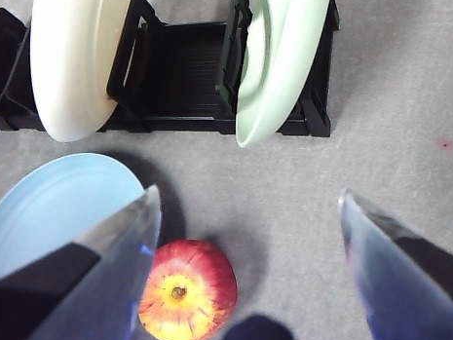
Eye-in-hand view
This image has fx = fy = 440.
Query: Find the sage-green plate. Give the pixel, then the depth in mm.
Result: (287, 13), 226 mm
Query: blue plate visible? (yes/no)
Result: yes
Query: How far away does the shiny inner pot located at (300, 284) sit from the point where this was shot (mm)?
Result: shiny inner pot not visible
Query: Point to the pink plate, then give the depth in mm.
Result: pink plate not visible
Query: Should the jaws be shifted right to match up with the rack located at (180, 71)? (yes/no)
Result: no
